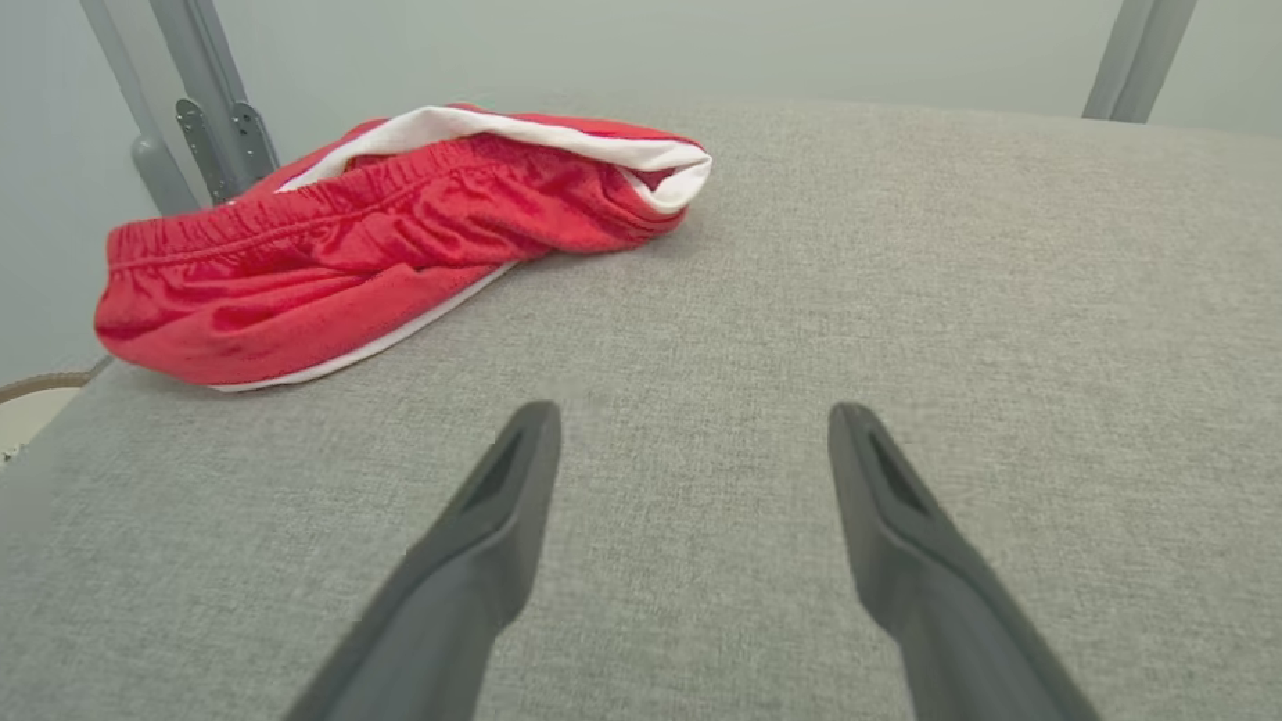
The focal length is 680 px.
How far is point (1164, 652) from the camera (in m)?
0.163
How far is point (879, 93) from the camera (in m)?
0.713
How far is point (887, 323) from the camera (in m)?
0.245
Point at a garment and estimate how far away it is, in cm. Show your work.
Position in the image: (268, 287)
Endpoints: (107, 347), (639, 127)
Size in pixels = sqrt((639 - 107)^2 + (347 - 127)^2) = 576 px
Physical size: about 21.4 cm
Depth = focal length * physical size / size in pixels = 680 * 21.4 / 576 = 25.3 cm
